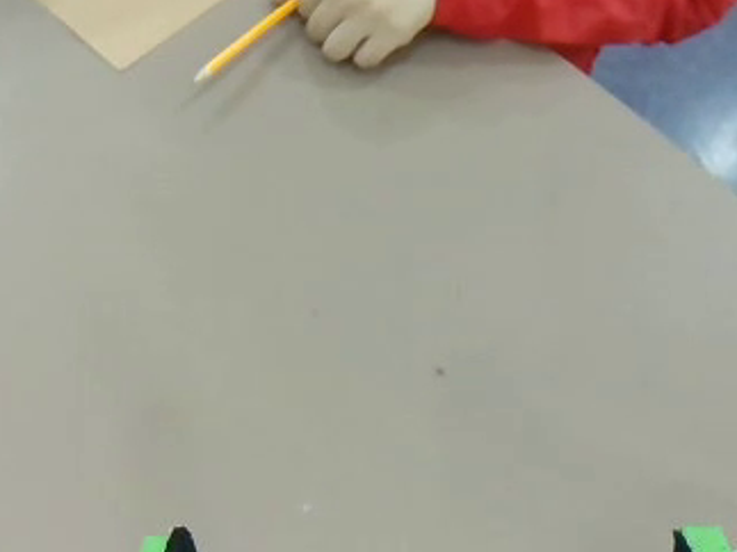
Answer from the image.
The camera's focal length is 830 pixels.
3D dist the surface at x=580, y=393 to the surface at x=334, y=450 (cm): 15.2
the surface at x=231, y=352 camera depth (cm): 47.6
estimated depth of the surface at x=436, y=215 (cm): 52.6
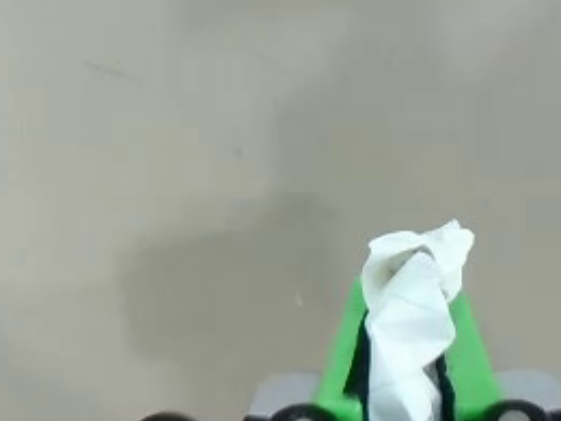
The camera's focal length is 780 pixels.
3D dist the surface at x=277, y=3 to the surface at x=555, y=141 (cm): 6.8
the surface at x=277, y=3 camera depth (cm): 16.3
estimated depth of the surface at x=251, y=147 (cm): 17.3
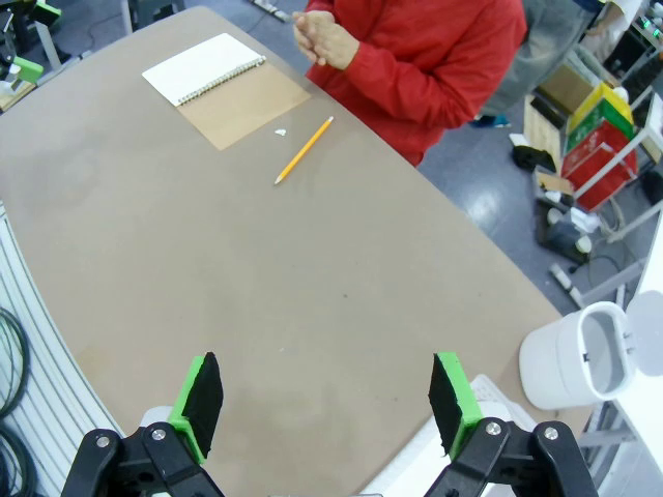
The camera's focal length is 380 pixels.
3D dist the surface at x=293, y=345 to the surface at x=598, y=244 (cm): 217.4
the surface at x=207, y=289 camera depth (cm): 47.9
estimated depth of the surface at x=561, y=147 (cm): 215.6
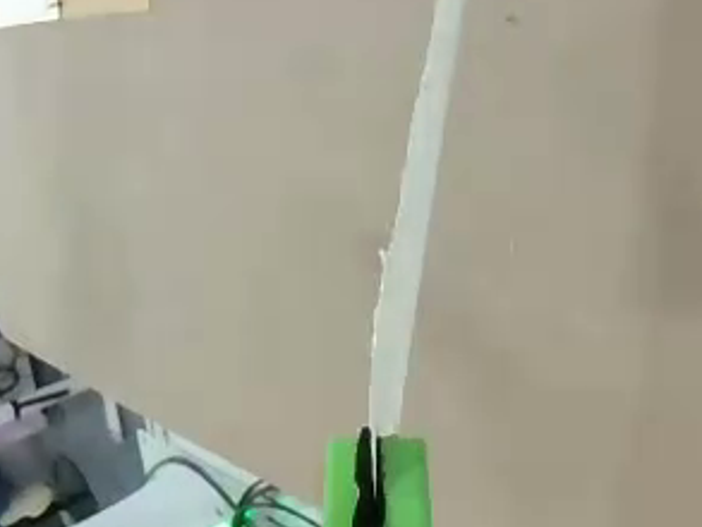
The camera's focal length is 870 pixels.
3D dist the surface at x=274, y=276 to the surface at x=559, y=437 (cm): 22.4
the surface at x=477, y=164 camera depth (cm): 43.1
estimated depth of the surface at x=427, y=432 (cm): 51.3
